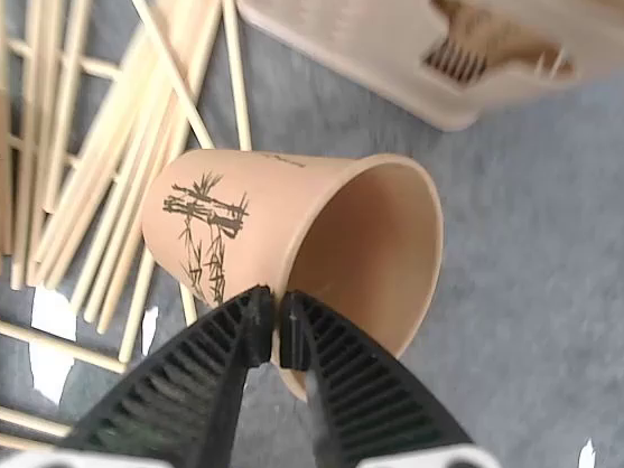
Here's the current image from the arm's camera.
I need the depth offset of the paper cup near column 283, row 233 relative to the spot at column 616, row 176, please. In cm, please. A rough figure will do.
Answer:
-14 cm
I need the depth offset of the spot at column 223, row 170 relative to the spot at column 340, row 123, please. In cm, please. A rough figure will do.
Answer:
-8 cm
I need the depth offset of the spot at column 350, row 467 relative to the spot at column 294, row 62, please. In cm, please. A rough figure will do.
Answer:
-18 cm
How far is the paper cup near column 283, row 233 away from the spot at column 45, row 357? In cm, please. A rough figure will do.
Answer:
20 cm
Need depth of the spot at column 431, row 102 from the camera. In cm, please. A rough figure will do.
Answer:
26 cm
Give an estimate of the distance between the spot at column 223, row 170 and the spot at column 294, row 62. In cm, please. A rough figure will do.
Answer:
11 cm
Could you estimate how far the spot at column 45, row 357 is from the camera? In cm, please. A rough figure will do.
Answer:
27 cm
